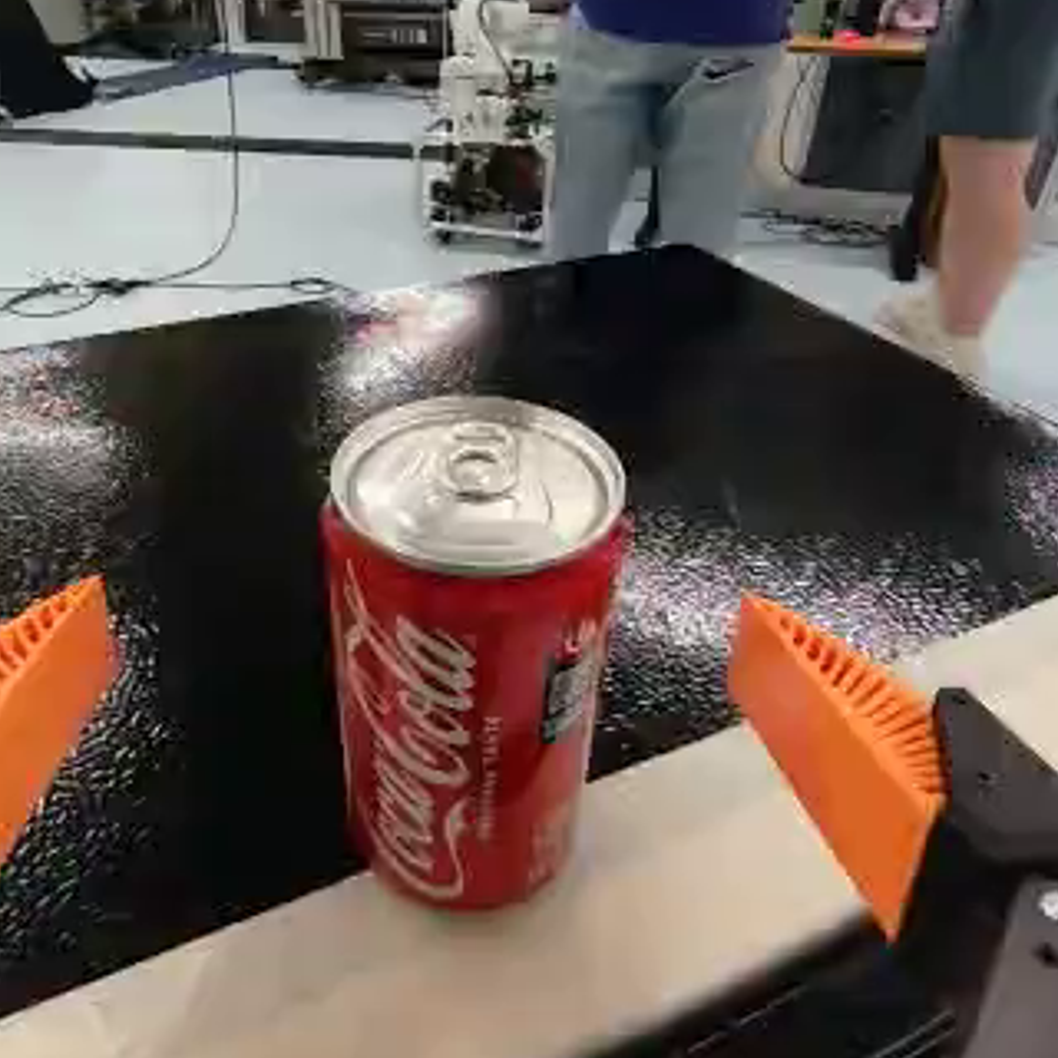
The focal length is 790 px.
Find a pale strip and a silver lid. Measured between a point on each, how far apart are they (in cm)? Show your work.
Pale strip: at (319, 1036), depth ≈ 16.0 cm
Silver lid: at (474, 484), depth ≈ 14.0 cm
Gap in the image plane ≈ 11.7 cm
Depth gap = 16.0 − 14.0 = 2.0 cm
Distance = √(gap in the image plane² + depth gap²) = √(11.7² + 2.0²) = 11.9 cm
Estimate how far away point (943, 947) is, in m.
0.112
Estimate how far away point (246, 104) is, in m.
5.191
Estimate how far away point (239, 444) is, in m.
0.356
